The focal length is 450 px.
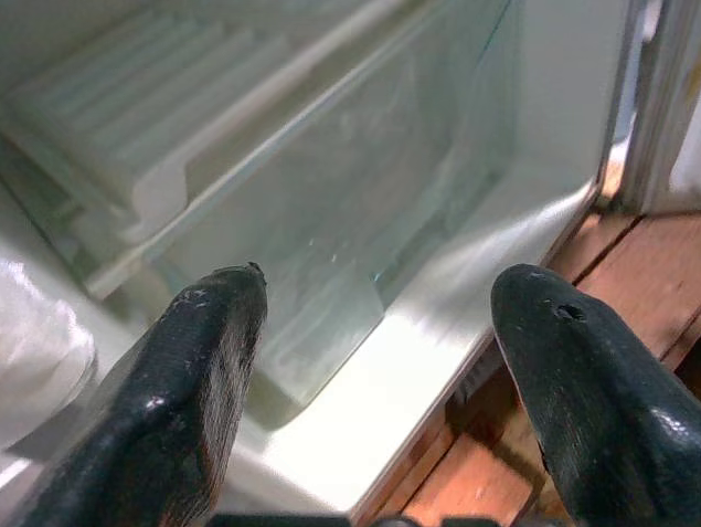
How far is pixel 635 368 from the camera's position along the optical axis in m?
0.06

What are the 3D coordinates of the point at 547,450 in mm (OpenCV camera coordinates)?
(35, 34, 79)

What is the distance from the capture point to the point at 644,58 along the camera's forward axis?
0.34m

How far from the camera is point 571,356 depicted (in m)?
0.07

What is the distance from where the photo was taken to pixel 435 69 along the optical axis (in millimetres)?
321

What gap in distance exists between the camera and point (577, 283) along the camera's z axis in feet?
1.42

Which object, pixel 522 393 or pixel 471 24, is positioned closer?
pixel 522 393

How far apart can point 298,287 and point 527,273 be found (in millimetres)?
235

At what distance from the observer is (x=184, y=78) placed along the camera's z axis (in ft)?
0.76

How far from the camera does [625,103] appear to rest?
37.2 centimetres

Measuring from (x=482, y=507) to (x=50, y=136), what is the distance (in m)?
0.47

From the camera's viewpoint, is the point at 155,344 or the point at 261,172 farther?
the point at 261,172

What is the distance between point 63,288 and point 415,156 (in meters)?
0.26

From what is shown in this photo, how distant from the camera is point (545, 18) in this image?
0.35m

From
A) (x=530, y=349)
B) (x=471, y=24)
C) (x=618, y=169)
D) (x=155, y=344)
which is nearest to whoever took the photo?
(x=155, y=344)

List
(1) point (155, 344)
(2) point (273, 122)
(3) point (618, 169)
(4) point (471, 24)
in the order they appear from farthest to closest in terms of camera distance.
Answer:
(3) point (618, 169) → (4) point (471, 24) → (2) point (273, 122) → (1) point (155, 344)

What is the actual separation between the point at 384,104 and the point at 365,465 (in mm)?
257

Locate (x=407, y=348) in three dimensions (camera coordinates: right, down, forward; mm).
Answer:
(47, 71, 372)

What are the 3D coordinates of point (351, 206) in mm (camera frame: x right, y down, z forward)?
(0, -42, 325)

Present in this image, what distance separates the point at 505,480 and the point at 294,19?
1.471ft

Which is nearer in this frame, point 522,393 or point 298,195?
point 522,393

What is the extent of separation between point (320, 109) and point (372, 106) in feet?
0.17

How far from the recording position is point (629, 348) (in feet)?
0.21
